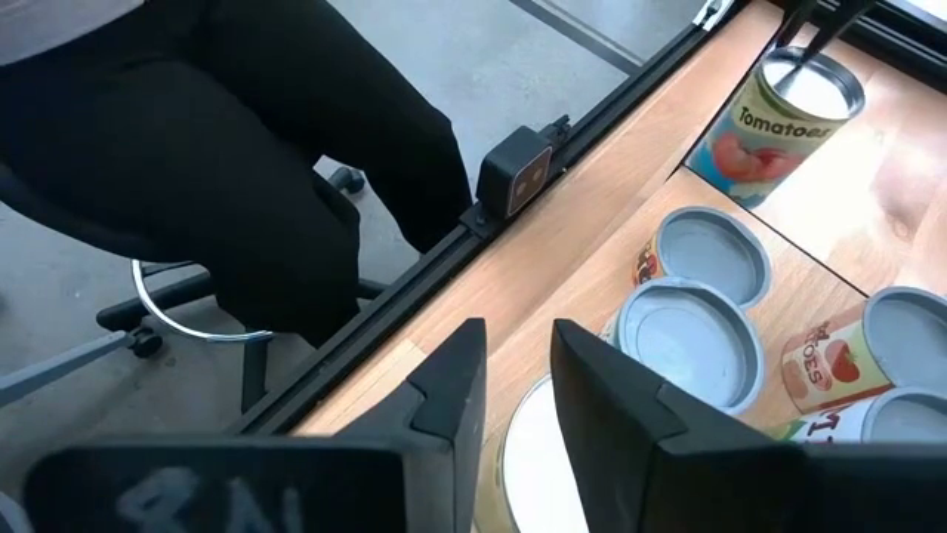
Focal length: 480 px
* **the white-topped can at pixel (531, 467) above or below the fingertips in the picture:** below
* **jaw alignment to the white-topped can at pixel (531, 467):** right: 6 millimetres, down: 46 millimetres
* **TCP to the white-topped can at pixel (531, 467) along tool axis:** 11 millimetres
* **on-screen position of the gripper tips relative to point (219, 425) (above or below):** above
